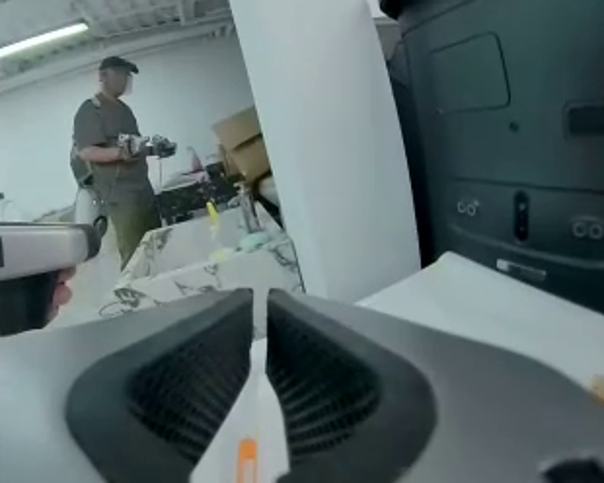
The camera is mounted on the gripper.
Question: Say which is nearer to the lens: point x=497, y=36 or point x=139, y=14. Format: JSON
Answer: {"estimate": "point x=497, y=36"}

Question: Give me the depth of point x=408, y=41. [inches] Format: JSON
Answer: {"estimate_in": 19.5}

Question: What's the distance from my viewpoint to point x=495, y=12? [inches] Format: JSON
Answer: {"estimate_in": 12.7}

